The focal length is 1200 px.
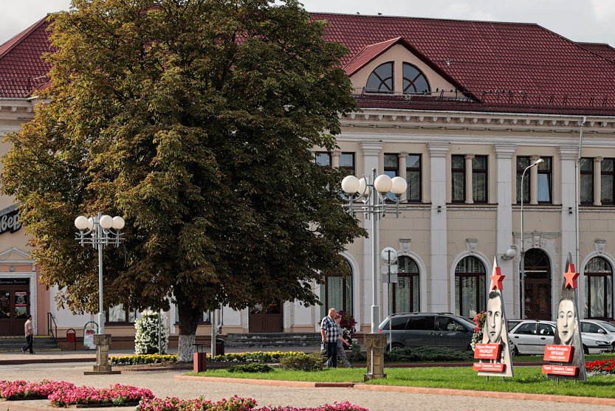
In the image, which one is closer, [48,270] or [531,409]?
[531,409]

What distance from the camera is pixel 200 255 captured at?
3577 cm

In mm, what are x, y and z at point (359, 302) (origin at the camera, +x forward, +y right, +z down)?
(55130, 2409, 4449)

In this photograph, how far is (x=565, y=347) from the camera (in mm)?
25134

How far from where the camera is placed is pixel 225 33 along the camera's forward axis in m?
37.8

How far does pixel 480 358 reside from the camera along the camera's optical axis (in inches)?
1066

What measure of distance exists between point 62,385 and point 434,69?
109 feet

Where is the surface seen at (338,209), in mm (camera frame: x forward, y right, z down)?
(40280, 1041, 124)

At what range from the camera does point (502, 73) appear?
5904 cm

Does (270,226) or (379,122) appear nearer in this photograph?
(270,226)

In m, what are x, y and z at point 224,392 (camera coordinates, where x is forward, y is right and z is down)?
(26.43, -1.83, 4.12)

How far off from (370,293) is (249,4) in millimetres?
19062

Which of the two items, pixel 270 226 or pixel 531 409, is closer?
pixel 531 409

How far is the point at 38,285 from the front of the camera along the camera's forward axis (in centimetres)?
5567

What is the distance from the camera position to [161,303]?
126 ft

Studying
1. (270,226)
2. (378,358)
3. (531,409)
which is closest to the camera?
(531,409)

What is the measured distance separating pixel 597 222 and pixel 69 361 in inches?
1026

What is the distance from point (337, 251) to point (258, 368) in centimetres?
786

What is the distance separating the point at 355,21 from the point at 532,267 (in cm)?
1558

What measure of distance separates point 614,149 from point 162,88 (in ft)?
91.9

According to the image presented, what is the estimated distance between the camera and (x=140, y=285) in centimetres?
3837

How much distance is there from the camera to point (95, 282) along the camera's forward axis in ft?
128

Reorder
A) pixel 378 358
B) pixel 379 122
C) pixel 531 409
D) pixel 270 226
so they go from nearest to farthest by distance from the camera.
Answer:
pixel 531 409 → pixel 378 358 → pixel 270 226 → pixel 379 122
